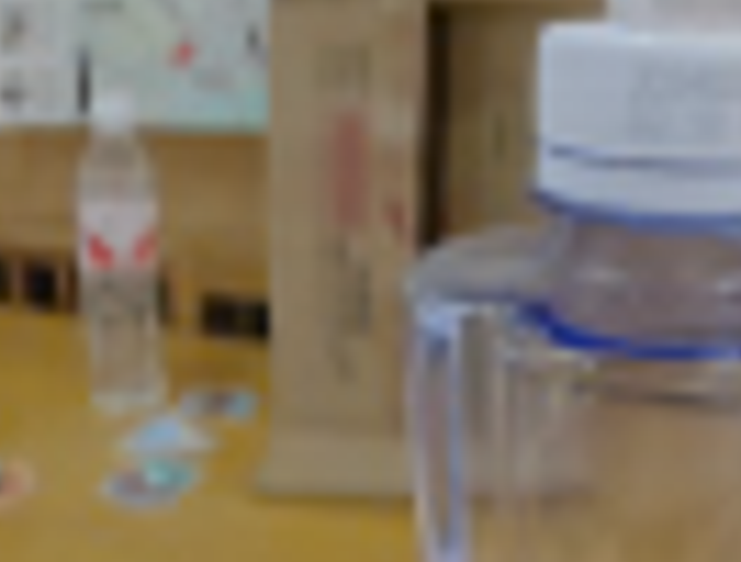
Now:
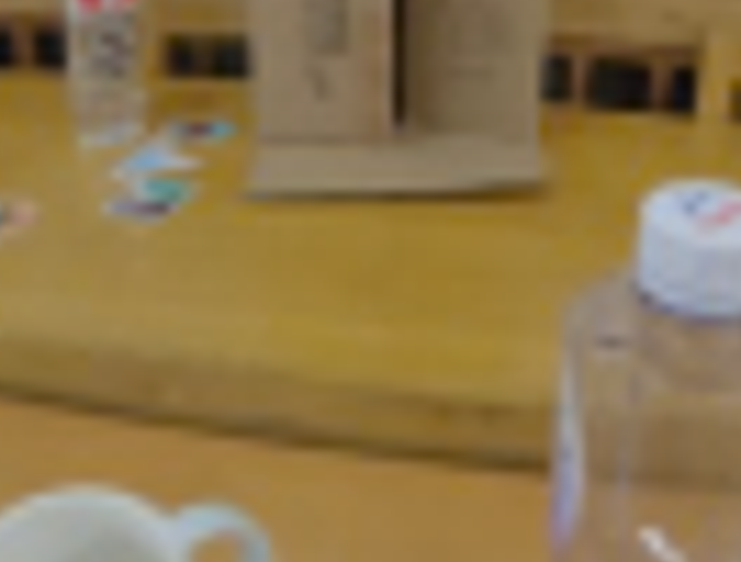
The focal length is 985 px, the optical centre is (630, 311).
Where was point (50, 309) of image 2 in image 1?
out of view
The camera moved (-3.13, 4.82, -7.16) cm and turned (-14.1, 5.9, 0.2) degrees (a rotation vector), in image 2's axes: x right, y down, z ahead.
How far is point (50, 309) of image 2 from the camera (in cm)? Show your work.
Match in image 1: out of view, so can't triangulate
Depth by eye ≈ 48.8 cm
